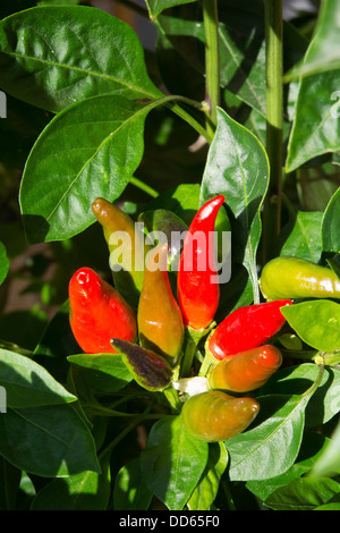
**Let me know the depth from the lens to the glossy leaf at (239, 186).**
0.342 metres

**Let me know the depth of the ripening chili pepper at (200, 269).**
0.314 metres

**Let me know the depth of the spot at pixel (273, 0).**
0.349 metres

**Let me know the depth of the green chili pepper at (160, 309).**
0.311 metres

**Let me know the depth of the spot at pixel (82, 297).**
0.308 metres

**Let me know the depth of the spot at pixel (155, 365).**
0.309 metres

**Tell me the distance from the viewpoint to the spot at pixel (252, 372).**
0.298 metres

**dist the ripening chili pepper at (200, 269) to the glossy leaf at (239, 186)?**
0.043 metres

